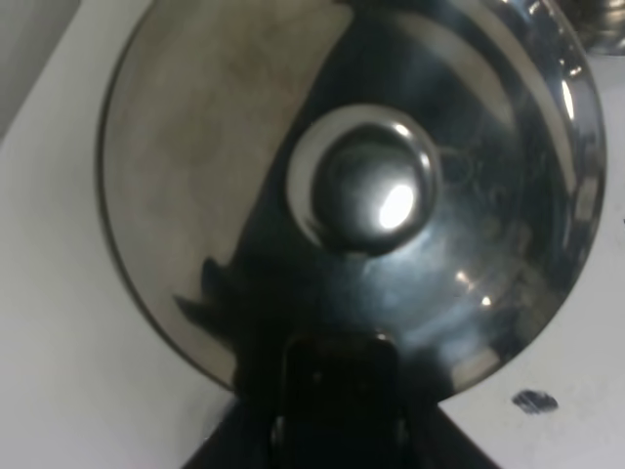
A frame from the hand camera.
the surface at (519, 414) observed depth - 10 inches
the surface at (37, 310) compared to the surface at (602, 411), nearer - the surface at (602, 411)
further back: the surface at (84, 191) or the surface at (553, 429) - the surface at (84, 191)
viewer distance to the surface at (452, 409) - 10 inches
range to the surface at (160, 397) - 11 inches
Euclidean distance the surface at (160, 397) to the surface at (452, 409) - 5 inches
